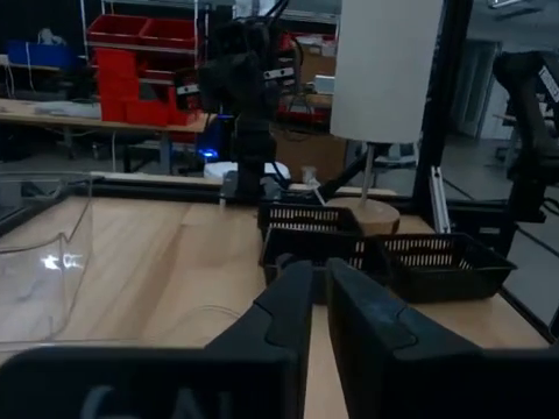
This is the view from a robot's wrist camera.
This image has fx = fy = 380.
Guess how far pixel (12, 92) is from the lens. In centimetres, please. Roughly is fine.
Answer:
314 centimetres
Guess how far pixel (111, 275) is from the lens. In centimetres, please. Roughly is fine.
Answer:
49 centimetres
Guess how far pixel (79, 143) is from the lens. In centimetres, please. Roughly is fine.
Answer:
358 centimetres
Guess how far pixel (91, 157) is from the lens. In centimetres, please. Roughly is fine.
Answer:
360 centimetres
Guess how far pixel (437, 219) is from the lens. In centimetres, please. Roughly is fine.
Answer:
72 centimetres
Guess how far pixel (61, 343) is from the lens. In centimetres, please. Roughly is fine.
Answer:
37 centimetres
